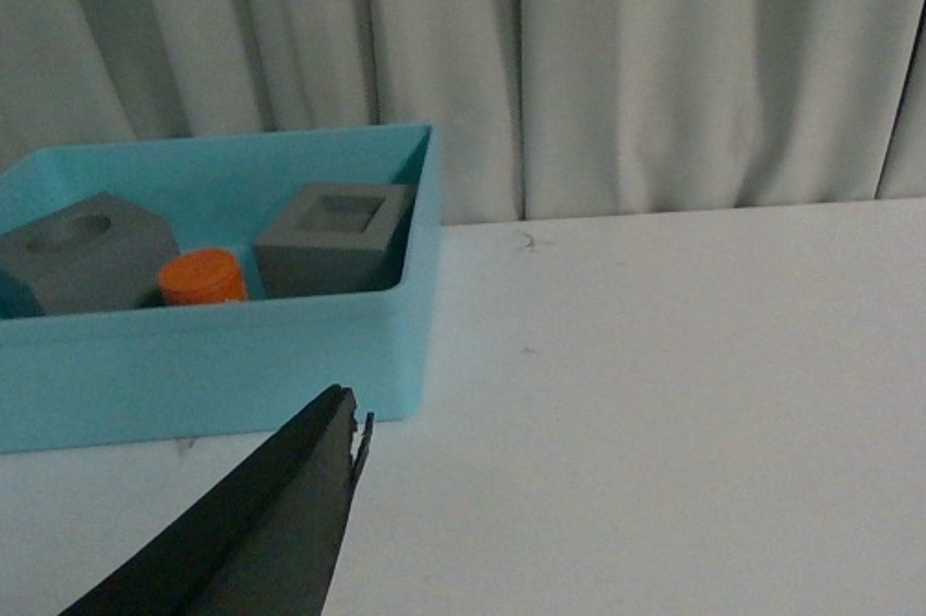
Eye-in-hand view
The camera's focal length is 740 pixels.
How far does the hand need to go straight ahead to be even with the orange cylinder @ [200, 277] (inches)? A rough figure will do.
approximately 12 in
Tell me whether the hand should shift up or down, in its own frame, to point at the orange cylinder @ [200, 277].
down
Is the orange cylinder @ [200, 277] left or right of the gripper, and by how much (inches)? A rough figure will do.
left by 9 in
